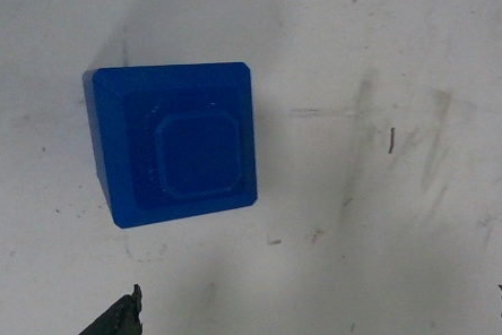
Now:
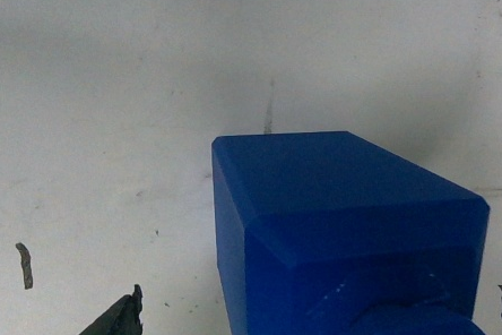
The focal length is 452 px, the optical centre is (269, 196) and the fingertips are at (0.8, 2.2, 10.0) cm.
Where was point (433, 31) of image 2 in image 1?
out of view
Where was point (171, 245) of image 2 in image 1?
[56, 159]
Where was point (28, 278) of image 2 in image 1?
out of view
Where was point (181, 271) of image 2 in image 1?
[67, 181]
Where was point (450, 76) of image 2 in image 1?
[259, 24]
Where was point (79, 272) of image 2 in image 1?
out of view
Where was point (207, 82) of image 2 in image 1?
[73, 28]
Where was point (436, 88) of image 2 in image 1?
[251, 33]
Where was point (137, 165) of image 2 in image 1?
[21, 94]
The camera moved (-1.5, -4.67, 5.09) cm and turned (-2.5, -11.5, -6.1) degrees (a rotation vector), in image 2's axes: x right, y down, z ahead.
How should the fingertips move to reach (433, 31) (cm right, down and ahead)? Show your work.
In image 1: out of view, so can't triangulate
Estimated depth ~ 14.5 cm
Right of the camera = (x - centre x) * depth / focal length = (433 - 269) * 14.5 / 452 = 5.3 cm
Down from the camera = (y - centre y) * depth / focal length = (31 - 196) * 14.5 / 452 = -5.3 cm
Offset = (right, down, depth) - fingertips = (5.3, -5.3, 14.5) - (0.8, 2.2, 10.0) = (4.5, -7.5, 4.5) cm
Between the fingers? no
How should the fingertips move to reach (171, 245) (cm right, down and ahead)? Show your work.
In image 1: (56, 159)
Lens distortion: small
Corrected for the turn = (56, 159) rotated by (2.5, 11.5, 6.1) degrees = (163, 126)
Disparity in y = 126 - 245 = -119 px
Pixels from centre = 126 - 196 = -70 px
Depth = (focal length * move down - pixels from centre * move ahead) / disparity = (452 * (-4.67) - (-70) * 5.09) / (-119) = (-2110.84 - (-356.3)) / (-119) = -1754.54 / (-119) = 14.7 cm
Right of the camera = (x - centre x) * depth / focal length = (171 - 269) * 14.7 / 452 = -3.2 cm
Down from the camera = (y - centre y) * depth / focal length = (245 - 196) * 14.7 / 452 = 1.6 cm
Offset = (right, down, depth) - fingertips = (-3.2, 1.6, 14.7) - (0.8, 2.2, 10.0) = (-4.0, -0.6, 4.7) cm
Between the fingers? no
